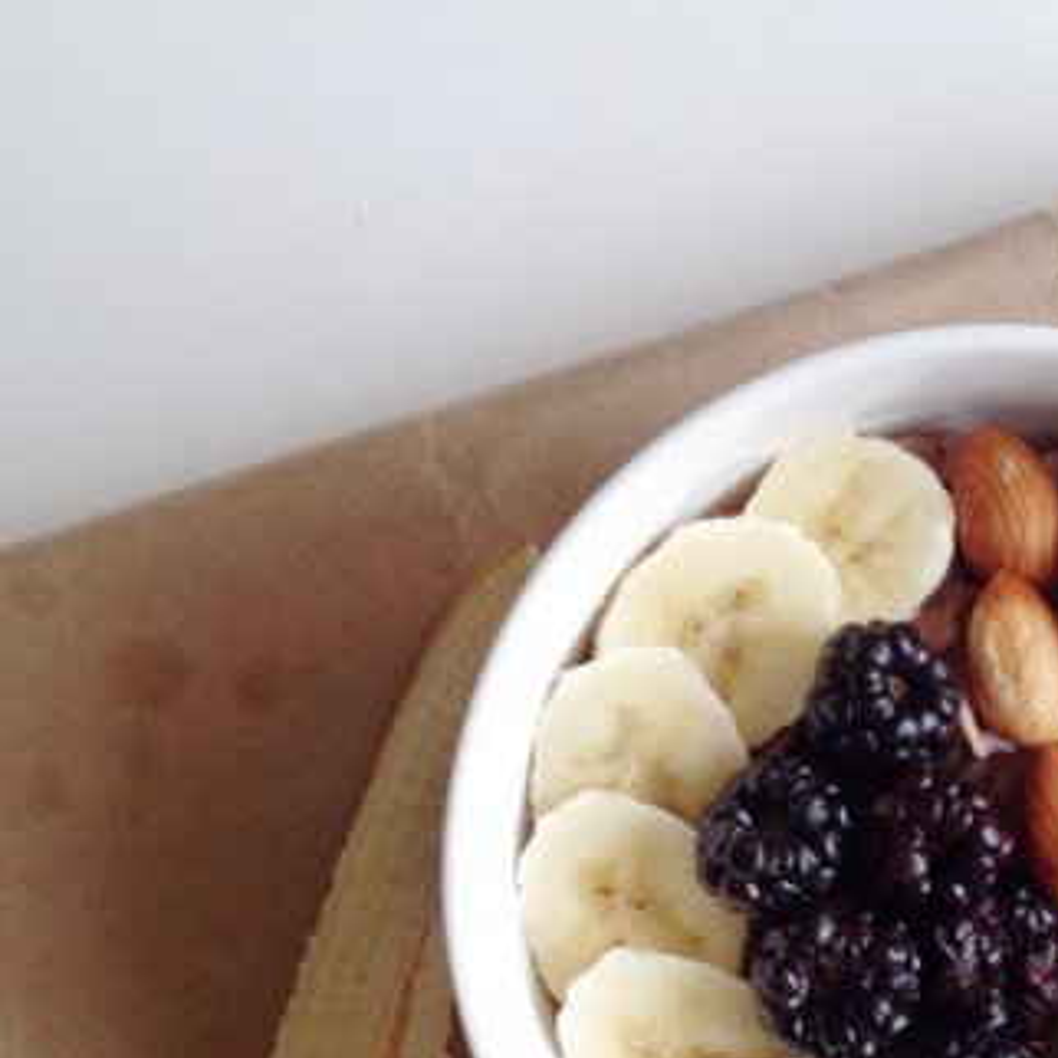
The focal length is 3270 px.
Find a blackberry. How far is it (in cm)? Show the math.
Position in the image: (839, 984)
Edge pixels: (757, 938), (908, 1020)
Size in pixels = √((908 - 757)² + (1020 - 938)²) = 172 px
True size ≈ 2.0 cm
Distance = focal length × true size / size in pixels = 3270 × 2.0 / 172 = 38.0 cm
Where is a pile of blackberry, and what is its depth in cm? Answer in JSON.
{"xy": [895, 905], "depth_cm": 38.6}
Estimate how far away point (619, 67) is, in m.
0.465
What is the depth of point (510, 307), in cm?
46.2
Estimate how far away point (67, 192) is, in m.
0.465
